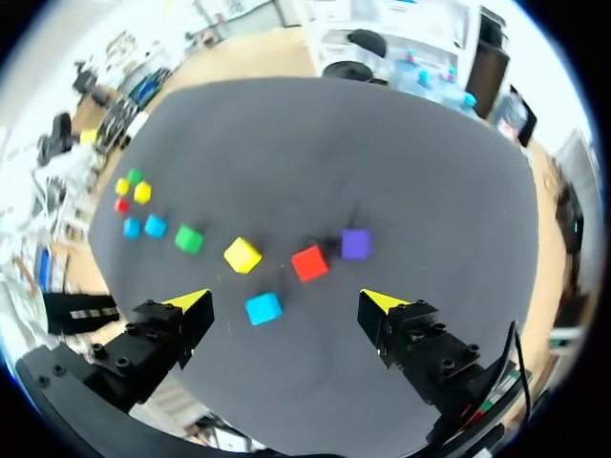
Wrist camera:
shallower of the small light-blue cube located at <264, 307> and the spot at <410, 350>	spot at <410, 350>
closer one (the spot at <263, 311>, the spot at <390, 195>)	spot at <263, 311>
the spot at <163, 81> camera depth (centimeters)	253.0
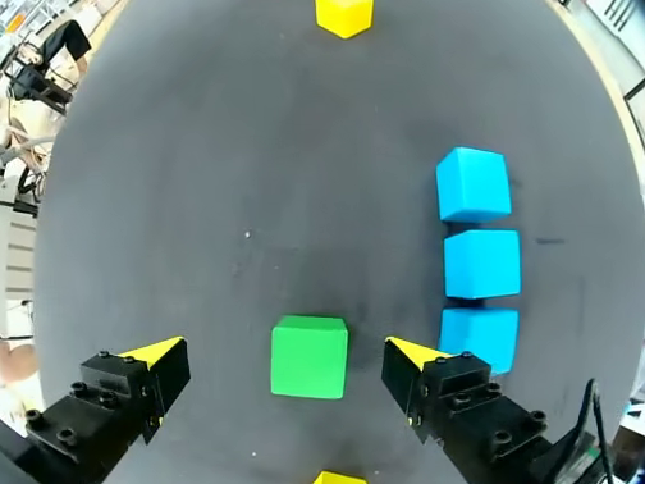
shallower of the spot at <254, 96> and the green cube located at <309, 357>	green cube located at <309, 357>
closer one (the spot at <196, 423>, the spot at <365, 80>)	spot at <196, 423>
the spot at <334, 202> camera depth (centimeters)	13.8
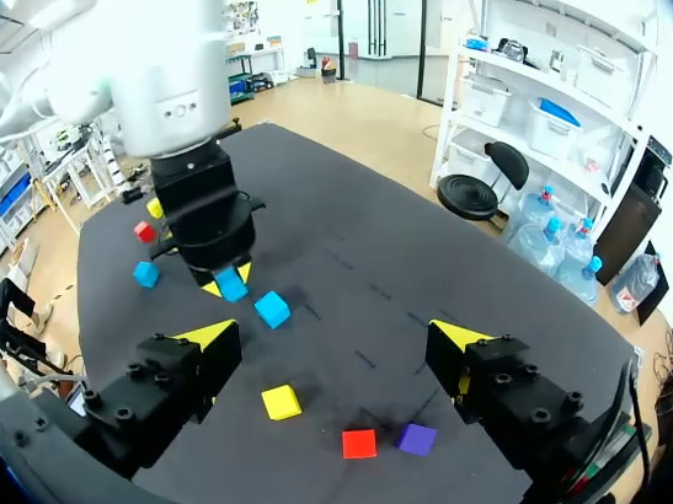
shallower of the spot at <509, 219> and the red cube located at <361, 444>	red cube located at <361, 444>
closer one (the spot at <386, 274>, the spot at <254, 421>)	spot at <254, 421>
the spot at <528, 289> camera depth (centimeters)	32.4
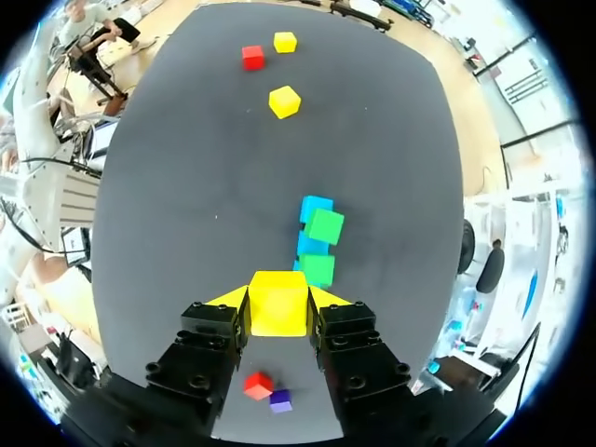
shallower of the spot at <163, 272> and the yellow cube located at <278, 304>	yellow cube located at <278, 304>
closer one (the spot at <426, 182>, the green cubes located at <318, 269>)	green cubes located at <318, 269>
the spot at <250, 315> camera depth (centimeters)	9.1
